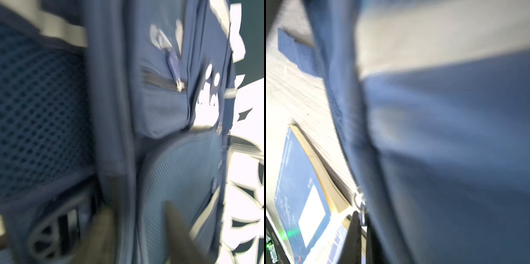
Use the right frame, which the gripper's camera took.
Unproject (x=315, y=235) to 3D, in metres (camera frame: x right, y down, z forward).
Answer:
(-0.097, 0.116, 0.157)

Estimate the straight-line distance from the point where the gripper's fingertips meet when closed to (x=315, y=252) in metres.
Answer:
0.149

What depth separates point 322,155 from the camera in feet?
0.520

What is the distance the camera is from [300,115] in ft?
0.552

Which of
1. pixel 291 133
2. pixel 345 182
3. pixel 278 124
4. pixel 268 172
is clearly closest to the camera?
pixel 345 182

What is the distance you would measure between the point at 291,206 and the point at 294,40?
0.216 m

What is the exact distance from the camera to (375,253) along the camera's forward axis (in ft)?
0.197

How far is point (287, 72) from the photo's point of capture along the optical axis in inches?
6.54

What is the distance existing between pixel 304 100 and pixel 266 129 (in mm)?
155

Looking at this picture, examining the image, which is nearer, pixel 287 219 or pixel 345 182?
pixel 345 182

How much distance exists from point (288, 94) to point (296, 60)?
53mm

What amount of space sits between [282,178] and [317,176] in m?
0.114

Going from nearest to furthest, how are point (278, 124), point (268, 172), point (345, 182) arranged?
point (345, 182)
point (278, 124)
point (268, 172)

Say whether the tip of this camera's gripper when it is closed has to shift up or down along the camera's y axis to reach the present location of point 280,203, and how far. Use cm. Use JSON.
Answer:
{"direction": "down", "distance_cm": 6.8}

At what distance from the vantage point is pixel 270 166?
24.8 centimetres

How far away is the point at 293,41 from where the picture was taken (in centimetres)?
14.1

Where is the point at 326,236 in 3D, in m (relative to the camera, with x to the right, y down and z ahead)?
(-0.080, 0.111, 0.153)

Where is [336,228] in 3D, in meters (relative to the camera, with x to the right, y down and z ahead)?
(-0.067, 0.098, 0.149)

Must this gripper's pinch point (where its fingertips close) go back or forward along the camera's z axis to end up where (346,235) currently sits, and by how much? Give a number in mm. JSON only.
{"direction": "back", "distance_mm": 24}

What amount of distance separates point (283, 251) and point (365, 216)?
0.349 meters

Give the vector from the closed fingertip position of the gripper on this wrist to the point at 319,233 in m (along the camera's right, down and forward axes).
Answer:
(-0.066, 0.057, 0.061)

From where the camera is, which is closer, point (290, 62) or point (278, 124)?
point (290, 62)

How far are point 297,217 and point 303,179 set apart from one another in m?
0.071

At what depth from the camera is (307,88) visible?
15.2 cm

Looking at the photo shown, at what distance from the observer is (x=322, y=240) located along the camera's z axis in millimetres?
157

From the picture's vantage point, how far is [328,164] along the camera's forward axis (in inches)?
6.17
